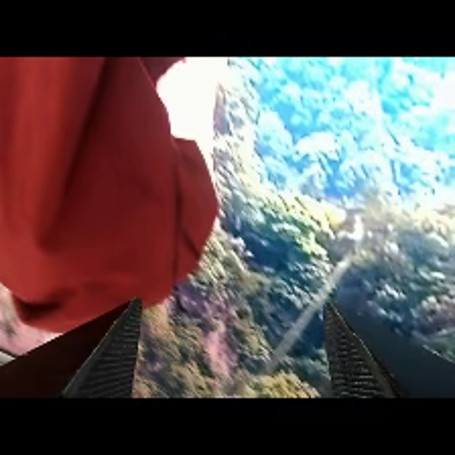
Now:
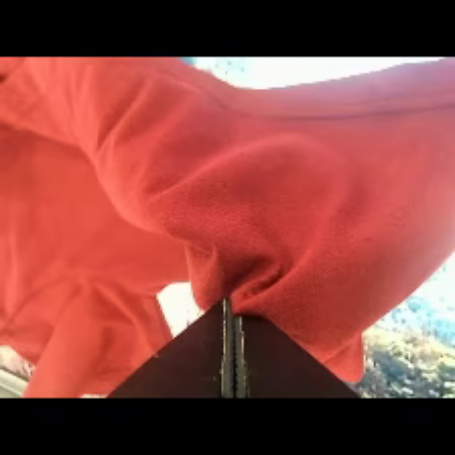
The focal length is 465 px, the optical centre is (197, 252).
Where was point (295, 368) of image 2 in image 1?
on the gripper
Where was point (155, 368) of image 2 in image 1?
on the gripper
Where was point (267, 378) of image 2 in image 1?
on the gripper
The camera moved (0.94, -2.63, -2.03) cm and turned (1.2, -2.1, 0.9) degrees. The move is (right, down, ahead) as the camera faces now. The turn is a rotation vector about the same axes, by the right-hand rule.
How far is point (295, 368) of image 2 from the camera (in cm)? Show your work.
In image 1: it moves with the camera, so can't triangulate
Depth by eye ≈ 11.5 cm
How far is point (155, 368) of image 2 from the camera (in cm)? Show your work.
In image 1: it moves with the camera, so can't triangulate
Depth by eye ≈ 11.6 cm
